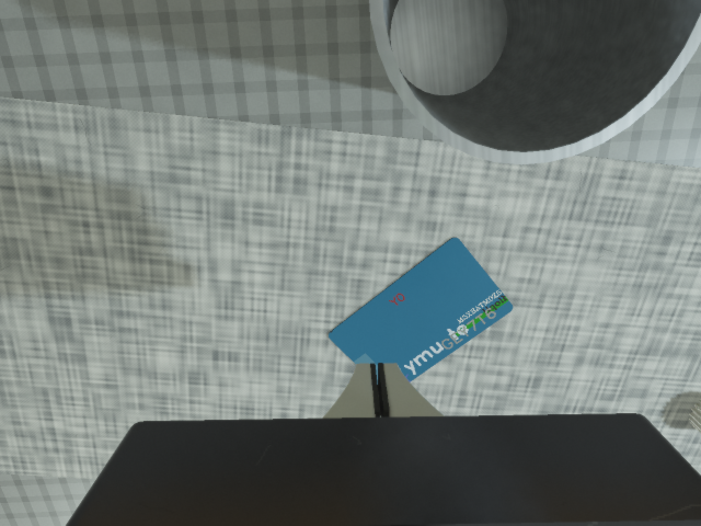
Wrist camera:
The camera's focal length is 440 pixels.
1. How far away from the viewer does pixel column 218, row 3 sit?
A. 35 mm B. 61 mm C. 105 mm D. 181 mm
D.
2. From the camera, how far is the card at column 424, row 313?
A. 434 mm B. 803 mm C. 234 mm
C.
3. Which one is closer up, the cup at column 532, row 69 or pixel column 583, row 435?
A. pixel column 583, row 435 B. the cup at column 532, row 69
A.
4. What's the spatial distance between the card at column 424, row 313 and the cup at column 532, row 69?
A. 77 mm B. 125 mm
B.
